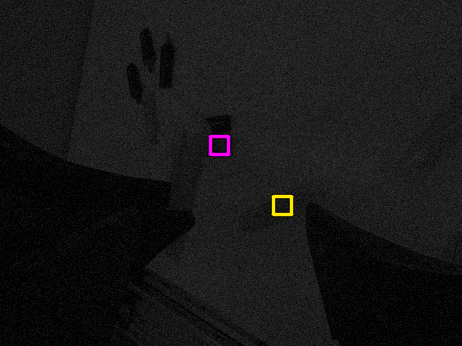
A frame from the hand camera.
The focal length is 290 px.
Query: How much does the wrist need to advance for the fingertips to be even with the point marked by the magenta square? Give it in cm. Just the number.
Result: 20.2
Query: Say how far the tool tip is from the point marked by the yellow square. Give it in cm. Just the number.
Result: 19.6
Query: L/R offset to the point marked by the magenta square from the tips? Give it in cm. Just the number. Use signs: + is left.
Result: 1.1
